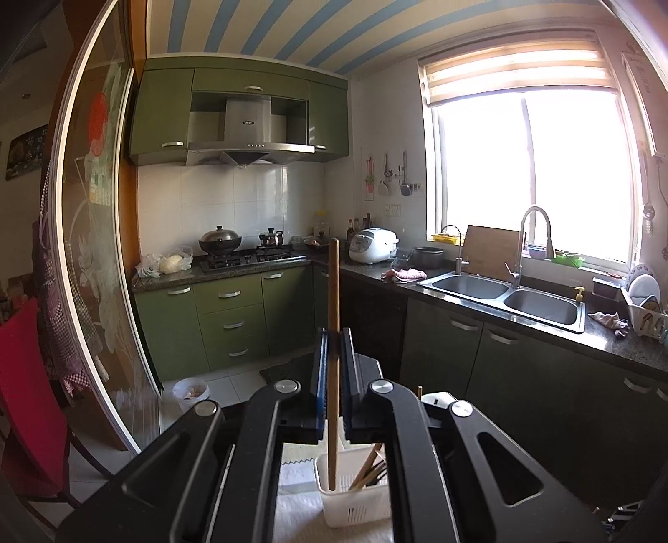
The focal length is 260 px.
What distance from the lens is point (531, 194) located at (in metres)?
1.063

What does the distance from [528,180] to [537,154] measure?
0.567ft

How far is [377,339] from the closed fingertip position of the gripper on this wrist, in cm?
131.8

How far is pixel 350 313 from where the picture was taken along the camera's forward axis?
1548 millimetres

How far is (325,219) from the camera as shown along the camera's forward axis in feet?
7.822

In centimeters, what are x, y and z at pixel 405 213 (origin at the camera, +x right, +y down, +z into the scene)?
(53.0, -43.6, 176.4)

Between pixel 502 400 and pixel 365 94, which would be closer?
pixel 502 400

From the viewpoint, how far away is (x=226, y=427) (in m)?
0.065

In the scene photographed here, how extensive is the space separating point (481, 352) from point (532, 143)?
1.174 metres

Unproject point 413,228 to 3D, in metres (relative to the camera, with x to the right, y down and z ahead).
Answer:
(0.575, -0.321, 1.733)

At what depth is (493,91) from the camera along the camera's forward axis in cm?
102.6

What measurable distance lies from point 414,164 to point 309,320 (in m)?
1.384

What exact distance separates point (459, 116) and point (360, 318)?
1.495 m

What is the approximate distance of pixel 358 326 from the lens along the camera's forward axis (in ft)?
4.950

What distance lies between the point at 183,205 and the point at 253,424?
2.105m

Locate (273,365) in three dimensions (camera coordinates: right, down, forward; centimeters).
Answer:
(-44.5, 69.3, 183.4)

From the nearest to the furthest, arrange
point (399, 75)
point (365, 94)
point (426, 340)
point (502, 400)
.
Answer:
1. point (502, 400)
2. point (426, 340)
3. point (399, 75)
4. point (365, 94)

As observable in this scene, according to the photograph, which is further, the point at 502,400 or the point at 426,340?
the point at 426,340

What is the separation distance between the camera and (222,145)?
4.703 ft

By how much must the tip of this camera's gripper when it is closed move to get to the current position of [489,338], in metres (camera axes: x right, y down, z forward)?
(0.590, 0.209, 0.681)

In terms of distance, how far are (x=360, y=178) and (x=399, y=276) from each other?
118.0 centimetres

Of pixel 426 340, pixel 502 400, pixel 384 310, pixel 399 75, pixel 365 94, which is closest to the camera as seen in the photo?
pixel 502 400

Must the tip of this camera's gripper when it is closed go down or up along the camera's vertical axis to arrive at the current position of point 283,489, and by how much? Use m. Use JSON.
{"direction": "down", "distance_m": 0.330}

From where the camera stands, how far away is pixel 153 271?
141.5 cm

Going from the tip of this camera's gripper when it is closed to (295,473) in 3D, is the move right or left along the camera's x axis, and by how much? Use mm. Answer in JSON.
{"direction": "left", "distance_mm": 64}

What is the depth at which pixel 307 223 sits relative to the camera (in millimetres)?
2377
